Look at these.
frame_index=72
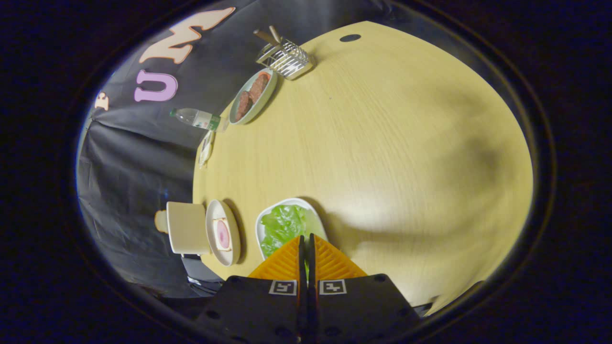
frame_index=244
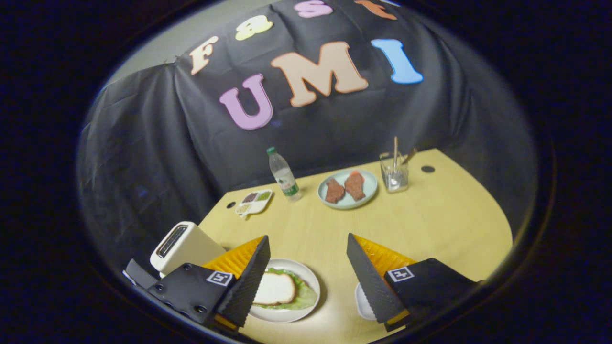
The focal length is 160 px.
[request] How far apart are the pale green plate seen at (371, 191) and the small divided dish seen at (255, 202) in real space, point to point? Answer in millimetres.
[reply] 463 mm
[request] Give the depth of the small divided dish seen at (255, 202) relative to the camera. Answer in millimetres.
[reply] 633 mm
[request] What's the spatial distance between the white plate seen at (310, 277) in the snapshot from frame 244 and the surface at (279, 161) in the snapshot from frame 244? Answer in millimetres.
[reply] 405 mm
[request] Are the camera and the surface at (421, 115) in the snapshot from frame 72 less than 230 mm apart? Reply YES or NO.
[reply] YES
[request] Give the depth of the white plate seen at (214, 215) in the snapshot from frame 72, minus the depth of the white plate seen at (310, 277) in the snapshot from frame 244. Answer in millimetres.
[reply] 146 mm
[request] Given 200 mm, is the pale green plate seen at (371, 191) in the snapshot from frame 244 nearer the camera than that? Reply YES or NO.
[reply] NO
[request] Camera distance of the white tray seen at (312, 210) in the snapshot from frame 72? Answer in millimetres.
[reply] 191 mm
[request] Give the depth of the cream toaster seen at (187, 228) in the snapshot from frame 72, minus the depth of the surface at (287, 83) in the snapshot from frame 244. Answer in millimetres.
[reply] -178 mm
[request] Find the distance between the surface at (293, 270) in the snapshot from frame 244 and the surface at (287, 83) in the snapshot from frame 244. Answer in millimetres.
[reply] 794 mm
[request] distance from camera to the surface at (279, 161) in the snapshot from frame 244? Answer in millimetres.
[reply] 513 mm
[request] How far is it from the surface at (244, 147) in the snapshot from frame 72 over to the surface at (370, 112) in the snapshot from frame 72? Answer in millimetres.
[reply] 301 mm
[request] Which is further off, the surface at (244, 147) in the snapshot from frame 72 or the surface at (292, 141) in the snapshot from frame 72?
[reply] The surface at (244, 147) in the snapshot from frame 72
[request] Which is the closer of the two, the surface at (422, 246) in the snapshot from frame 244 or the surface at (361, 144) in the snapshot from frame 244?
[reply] The surface at (422, 246) in the snapshot from frame 244
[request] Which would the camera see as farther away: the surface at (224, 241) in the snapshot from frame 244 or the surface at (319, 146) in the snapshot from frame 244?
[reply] The surface at (319, 146) in the snapshot from frame 244
